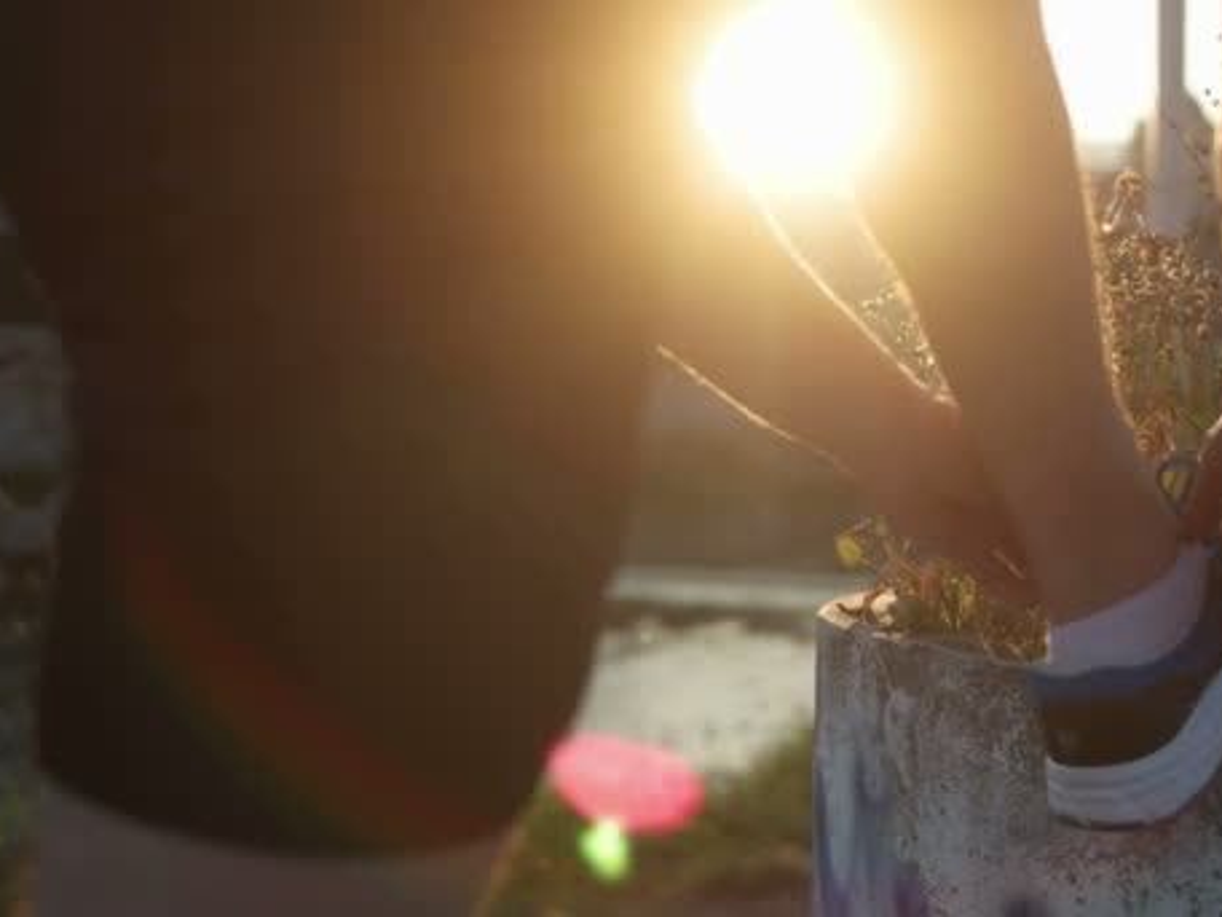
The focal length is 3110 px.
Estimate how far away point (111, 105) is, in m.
1.149
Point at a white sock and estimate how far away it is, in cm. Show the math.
Pixel: (1134, 623)
Endpoints: (1046, 674), (1207, 577)
Apparent size = sqrt((1207 - 1046)^2 + (674 - 577)^2) = 188 px
Real size ≈ 8.3 cm
Distance from the camera = focal length * real size / apparent size = 3110 * 8.3 / 188 = 137.3 cm
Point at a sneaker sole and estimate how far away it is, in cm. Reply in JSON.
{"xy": [1191, 741], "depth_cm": 142.5}
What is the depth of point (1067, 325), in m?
1.313
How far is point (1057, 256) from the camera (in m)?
1.314
